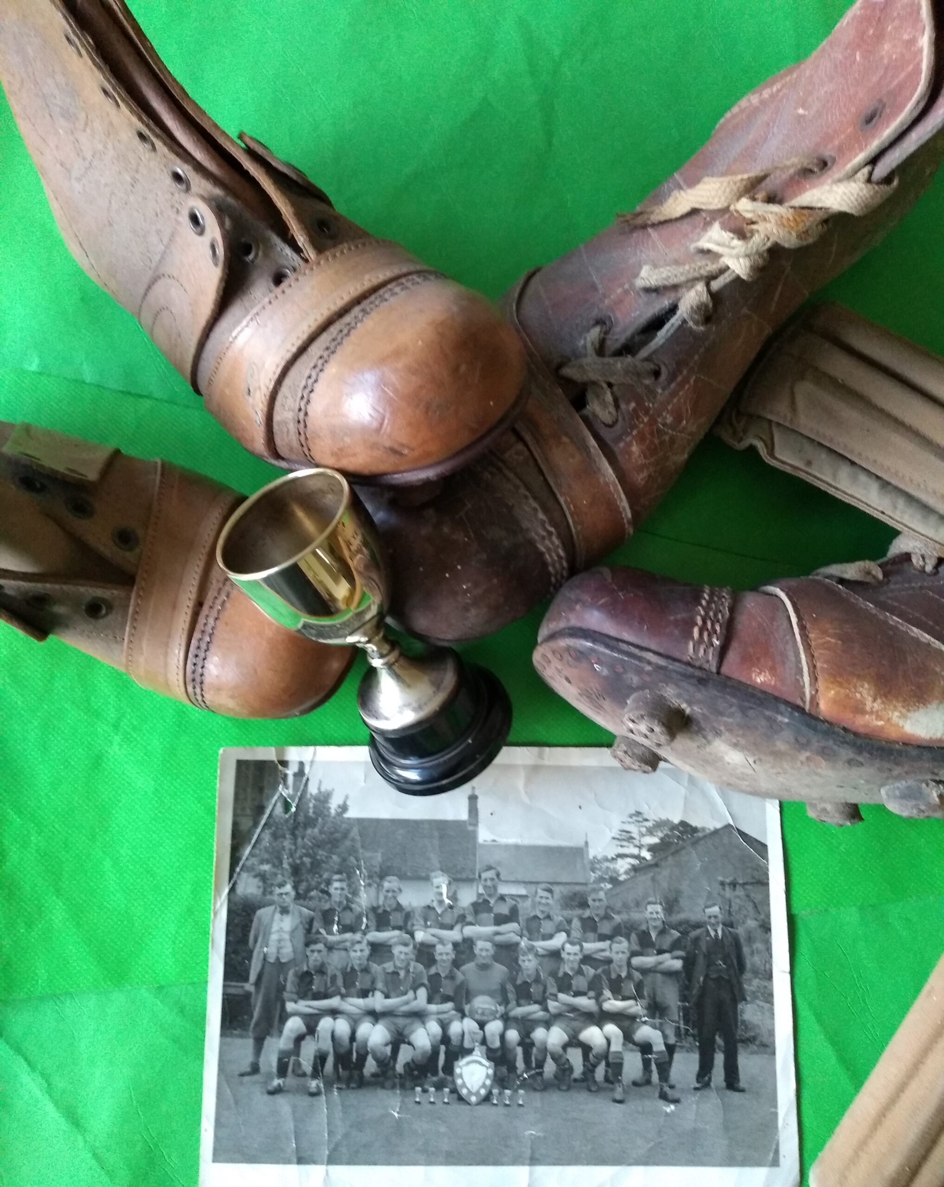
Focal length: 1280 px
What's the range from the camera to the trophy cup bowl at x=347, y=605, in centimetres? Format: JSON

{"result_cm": 41.2}

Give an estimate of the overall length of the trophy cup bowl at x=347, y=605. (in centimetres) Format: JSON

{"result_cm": 12.0}

